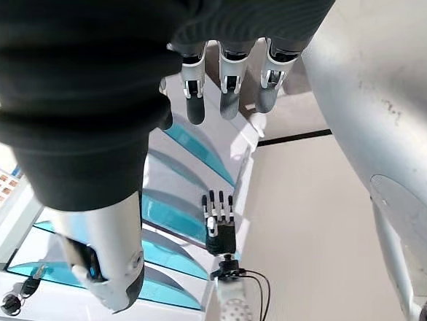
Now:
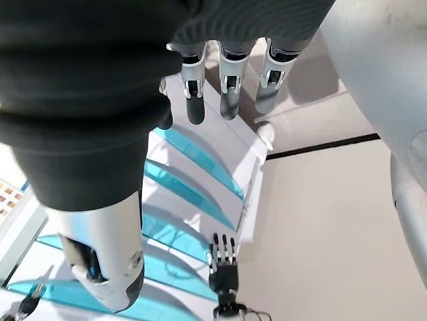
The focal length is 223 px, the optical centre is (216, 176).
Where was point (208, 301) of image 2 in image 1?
[197, 279]
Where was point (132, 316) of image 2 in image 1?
hidden
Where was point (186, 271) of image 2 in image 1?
[178, 253]
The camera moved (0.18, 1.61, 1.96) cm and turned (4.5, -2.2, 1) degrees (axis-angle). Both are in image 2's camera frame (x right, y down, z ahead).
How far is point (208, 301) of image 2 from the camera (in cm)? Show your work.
In image 1: (197, 279)
Lens distortion: small
Without the rotation = (197, 279) rotated by (-4.5, 2.2, -1) degrees = (207, 301)
Shift in x = 207 − 208 = -1 px, too small to triangulate
Estimated depth ≈ 62.4 cm
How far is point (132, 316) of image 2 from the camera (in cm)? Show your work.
In image 1: hidden, so can't triangulate
Estimated depth ≈ 48.8 cm
